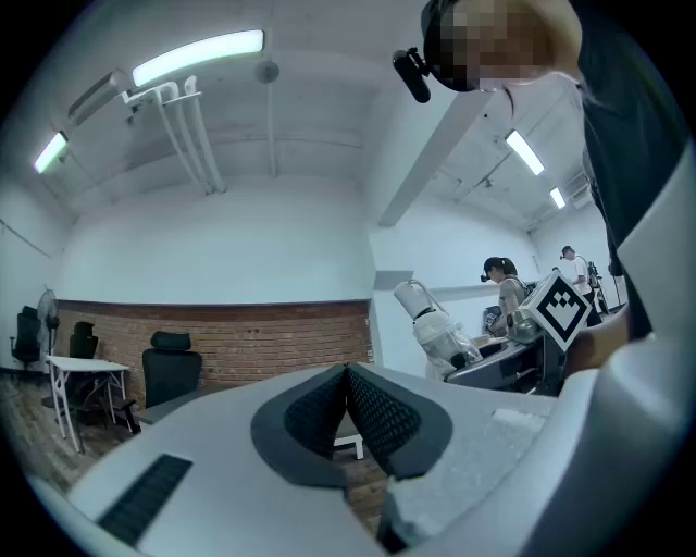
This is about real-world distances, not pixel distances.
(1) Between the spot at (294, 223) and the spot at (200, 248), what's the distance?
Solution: About 102.1 centimetres
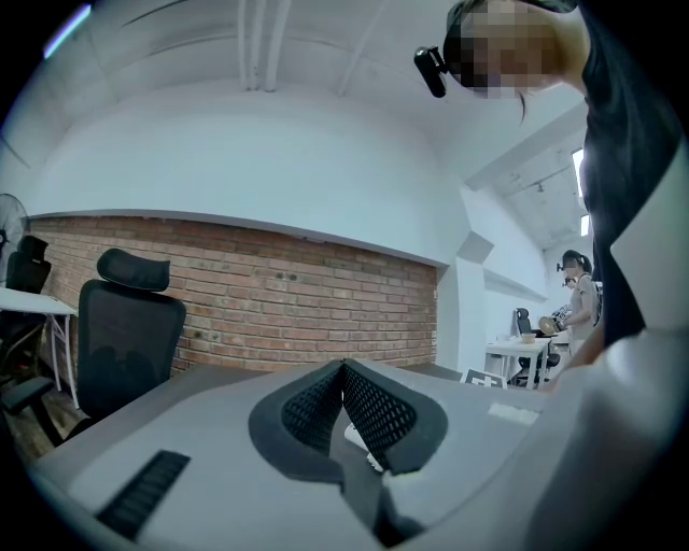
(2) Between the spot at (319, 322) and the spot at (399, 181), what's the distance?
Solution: About 113.6 centimetres
